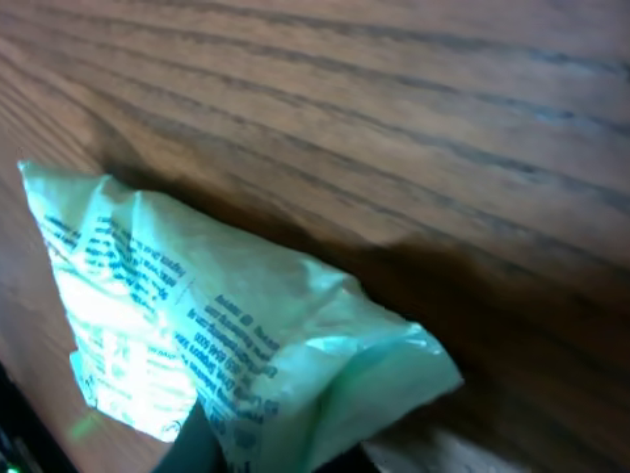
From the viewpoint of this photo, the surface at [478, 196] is 0.066 metres away.
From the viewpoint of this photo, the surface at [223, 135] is 0.093 metres away.
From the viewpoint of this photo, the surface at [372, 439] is 0.100 metres away.
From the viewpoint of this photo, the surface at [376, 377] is 0.070 metres away.
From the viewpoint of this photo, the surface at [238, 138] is 0.091 metres away.
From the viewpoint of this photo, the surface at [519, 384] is 0.074 metres away.
